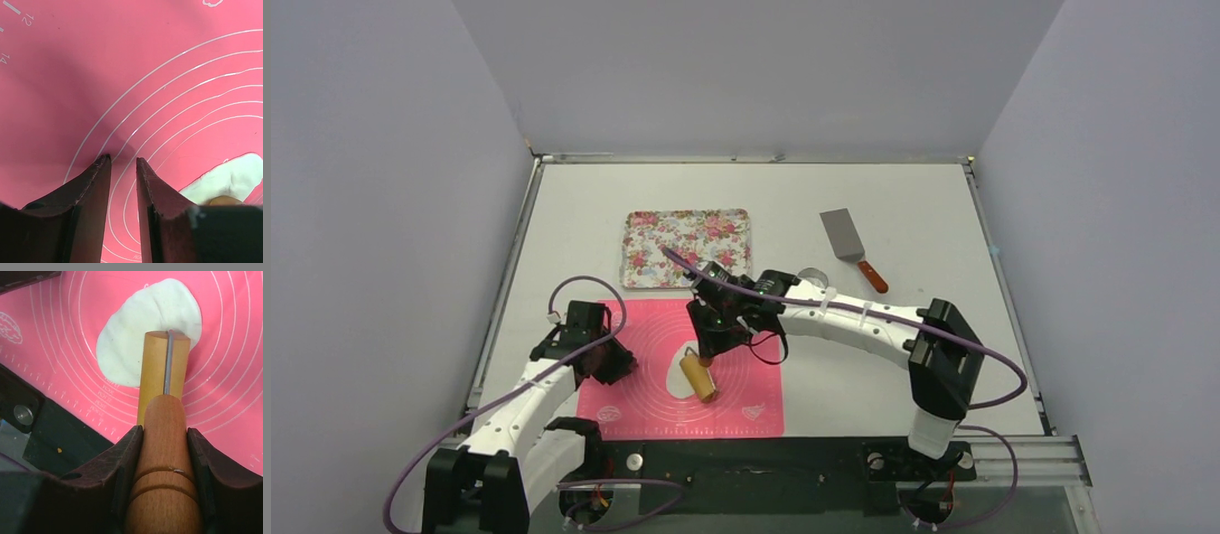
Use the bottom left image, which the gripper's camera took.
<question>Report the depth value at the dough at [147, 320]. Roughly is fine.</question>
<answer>roughly 23 centimetres</answer>
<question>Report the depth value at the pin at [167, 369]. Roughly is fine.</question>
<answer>roughly 19 centimetres</answer>
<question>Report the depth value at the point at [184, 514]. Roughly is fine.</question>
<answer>roughly 8 centimetres</answer>
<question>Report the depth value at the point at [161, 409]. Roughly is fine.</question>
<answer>roughly 14 centimetres</answer>
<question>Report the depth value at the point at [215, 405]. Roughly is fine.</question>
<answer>roughly 24 centimetres</answer>
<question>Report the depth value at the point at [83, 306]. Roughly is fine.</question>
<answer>roughly 25 centimetres</answer>
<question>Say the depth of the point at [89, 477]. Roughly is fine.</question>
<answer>roughly 7 centimetres</answer>
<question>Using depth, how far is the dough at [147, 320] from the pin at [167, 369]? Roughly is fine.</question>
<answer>roughly 7 centimetres</answer>
